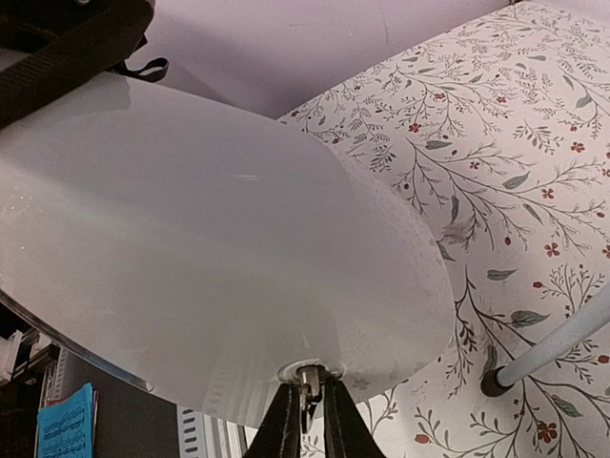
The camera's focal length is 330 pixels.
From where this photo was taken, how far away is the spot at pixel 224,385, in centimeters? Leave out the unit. 9.0
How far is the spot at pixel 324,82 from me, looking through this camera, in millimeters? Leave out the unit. 630
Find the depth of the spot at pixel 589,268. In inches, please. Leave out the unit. 7.6
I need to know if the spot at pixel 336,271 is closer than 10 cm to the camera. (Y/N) Y
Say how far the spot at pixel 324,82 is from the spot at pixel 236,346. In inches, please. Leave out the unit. 25.5
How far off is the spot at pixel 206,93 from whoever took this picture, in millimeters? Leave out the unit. 594
